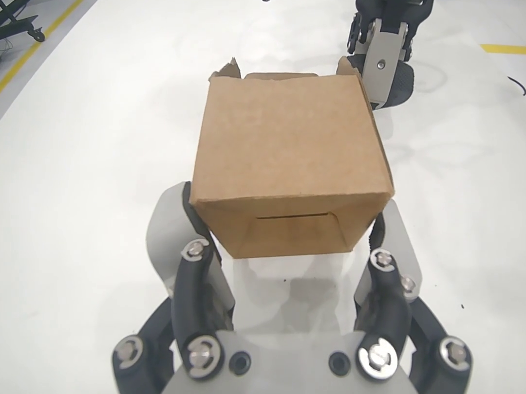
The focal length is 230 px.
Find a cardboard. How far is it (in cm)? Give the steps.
Position in the image: (293, 173)
Edge pixels: (196, 158), (385, 157)
Size in pixels = √((385 - 196)² + (158 - 157)²) = 189 px
Physical size ≈ 7.8 cm
Distance from the camera = focal length × physical size / size in pixels = 230 × 7.8 / 189 = 9.5 cm
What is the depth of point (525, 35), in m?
1.446
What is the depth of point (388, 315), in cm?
7.0
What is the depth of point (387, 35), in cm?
14.3
